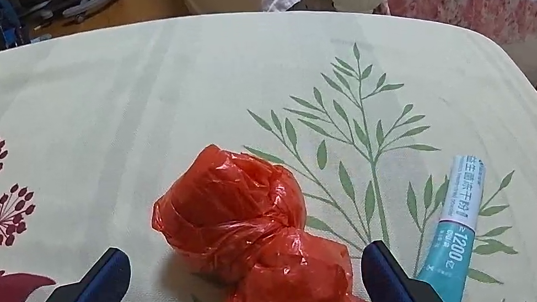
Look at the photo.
The camera's distance to the teal-and-white tube located at x=446, y=266 comes out to 11.6 cm.
Side to side, the width of the red plastic bag located at x=229, y=201 is about 4.5 cm.
The red plastic bag located at x=229, y=201 lies at a distance from the teal-and-white tube located at x=446, y=266 of about 9.4 cm.
